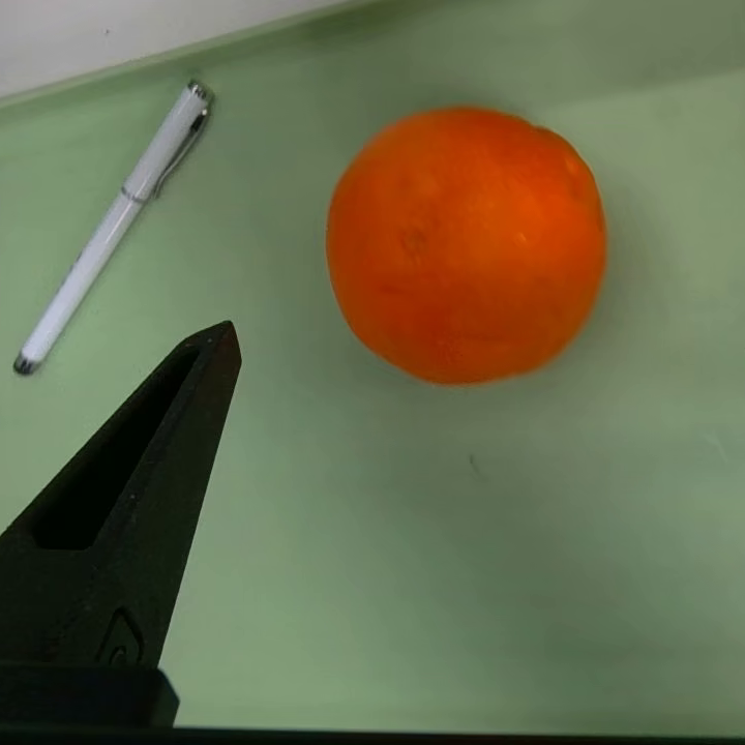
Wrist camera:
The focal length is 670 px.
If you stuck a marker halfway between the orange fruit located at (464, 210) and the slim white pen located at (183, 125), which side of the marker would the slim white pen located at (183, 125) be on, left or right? left
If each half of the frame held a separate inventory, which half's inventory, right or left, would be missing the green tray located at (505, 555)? left
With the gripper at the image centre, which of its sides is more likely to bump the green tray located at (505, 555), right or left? right
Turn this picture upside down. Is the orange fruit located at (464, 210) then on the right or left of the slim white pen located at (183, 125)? left
